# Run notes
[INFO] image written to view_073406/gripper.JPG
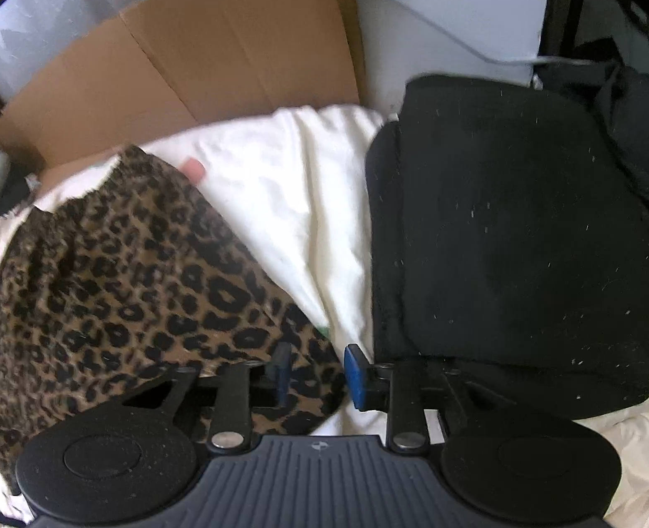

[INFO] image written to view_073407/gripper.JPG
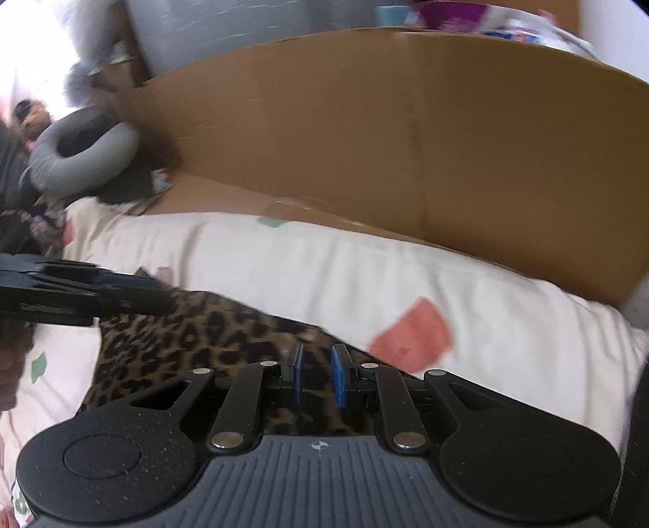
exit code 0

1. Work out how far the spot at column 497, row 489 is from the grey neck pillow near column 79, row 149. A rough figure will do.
about 29 inches
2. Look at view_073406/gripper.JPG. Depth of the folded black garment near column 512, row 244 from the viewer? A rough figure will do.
about 7 inches
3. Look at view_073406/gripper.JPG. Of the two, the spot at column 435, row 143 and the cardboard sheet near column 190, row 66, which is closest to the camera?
the spot at column 435, row 143
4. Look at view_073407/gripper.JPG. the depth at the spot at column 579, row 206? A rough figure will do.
about 6 inches
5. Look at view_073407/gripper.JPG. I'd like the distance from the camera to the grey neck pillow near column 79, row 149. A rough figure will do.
about 18 inches
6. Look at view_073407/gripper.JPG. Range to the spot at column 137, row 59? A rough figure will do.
about 16 inches
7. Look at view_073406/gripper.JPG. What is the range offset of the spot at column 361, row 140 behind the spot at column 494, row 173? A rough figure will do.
about 3 inches
